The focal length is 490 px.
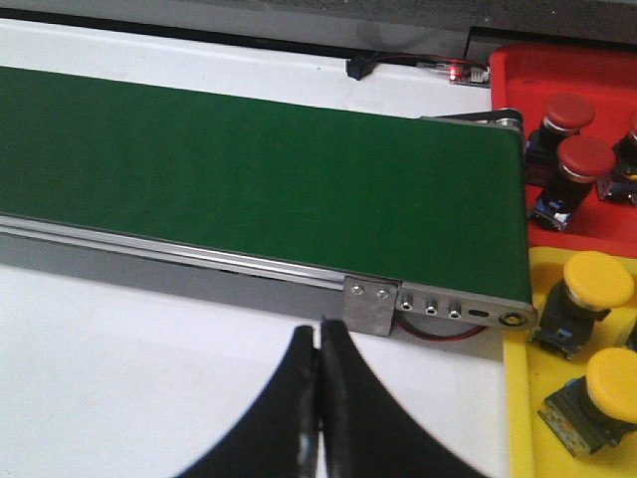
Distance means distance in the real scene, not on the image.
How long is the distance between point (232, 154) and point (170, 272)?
0.345ft

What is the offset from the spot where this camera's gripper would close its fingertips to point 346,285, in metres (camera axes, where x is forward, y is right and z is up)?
(0.186, 0.016, -0.004)

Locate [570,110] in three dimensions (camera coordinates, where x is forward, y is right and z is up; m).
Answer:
(0.376, 0.194, 0.089)

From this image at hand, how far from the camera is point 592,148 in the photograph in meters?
0.35

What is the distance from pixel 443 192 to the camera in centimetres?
33.6

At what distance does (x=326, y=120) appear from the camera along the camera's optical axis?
15.04 inches

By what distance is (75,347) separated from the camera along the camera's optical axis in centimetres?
34.7

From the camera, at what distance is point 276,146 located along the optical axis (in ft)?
1.20

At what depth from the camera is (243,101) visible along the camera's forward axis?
0.40m

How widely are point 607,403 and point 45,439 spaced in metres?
0.32

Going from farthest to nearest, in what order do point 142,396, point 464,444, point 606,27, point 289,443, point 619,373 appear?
point 606,27
point 142,396
point 464,444
point 619,373
point 289,443

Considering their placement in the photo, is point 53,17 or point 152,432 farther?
point 53,17

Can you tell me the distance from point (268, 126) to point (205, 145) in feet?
0.16

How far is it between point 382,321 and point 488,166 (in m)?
0.13

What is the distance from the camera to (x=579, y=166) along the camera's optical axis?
1.122 feet

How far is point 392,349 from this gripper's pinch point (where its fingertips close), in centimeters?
23.9

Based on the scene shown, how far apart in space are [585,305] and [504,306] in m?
0.05

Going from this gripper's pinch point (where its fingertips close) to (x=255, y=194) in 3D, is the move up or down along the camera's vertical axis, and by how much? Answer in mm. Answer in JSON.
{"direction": "up", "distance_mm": 55}

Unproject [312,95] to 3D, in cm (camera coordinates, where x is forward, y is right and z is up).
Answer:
(51.4, -0.4, 13.9)

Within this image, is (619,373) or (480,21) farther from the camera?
(480,21)

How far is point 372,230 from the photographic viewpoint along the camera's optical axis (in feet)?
1.04

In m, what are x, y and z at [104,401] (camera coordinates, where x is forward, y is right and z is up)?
(0.324, -0.138, -0.114)

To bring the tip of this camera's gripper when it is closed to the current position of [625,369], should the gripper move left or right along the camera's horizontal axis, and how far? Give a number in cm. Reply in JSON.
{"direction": "right", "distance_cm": 15.5}

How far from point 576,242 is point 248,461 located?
1.171 ft

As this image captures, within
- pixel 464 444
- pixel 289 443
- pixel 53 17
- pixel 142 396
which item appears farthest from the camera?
pixel 53 17

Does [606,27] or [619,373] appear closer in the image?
[619,373]

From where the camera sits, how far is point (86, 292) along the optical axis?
14.76 inches
